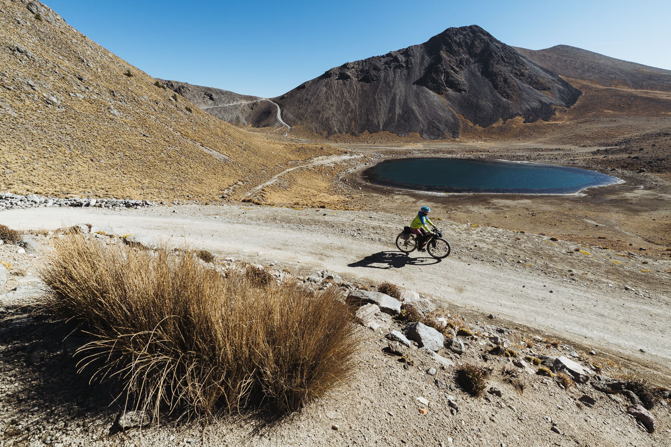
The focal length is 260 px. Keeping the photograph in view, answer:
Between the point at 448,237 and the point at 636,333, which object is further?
the point at 448,237

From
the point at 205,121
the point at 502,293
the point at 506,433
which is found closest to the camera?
the point at 506,433

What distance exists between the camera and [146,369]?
3029mm

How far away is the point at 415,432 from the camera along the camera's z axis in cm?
357

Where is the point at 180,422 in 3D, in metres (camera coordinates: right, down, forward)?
(-1.75, 2.25, 2.96)

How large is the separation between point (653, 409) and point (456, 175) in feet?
184

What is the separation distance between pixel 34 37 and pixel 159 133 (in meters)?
17.2

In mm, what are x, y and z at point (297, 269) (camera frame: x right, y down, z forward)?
(-1540, 1859, 10688)

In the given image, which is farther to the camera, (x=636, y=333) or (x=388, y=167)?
(x=388, y=167)

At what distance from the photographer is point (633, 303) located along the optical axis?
33.2ft

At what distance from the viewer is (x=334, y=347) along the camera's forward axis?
3719mm

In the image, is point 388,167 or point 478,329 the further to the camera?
point 388,167

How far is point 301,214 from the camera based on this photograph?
19969mm

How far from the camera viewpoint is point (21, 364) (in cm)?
315

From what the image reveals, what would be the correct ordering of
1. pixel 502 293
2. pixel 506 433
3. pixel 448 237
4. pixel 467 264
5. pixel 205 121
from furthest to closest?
1. pixel 205 121
2. pixel 448 237
3. pixel 467 264
4. pixel 502 293
5. pixel 506 433

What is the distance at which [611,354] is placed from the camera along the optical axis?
738 cm

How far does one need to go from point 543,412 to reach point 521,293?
6760 mm

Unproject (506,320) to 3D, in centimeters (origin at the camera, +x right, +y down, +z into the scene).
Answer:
(556, 317, 852)

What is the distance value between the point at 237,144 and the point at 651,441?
167 ft

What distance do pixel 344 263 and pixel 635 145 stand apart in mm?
96395

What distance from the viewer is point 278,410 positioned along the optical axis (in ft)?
10.7

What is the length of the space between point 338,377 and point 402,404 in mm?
1165

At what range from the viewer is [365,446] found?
3.21 meters
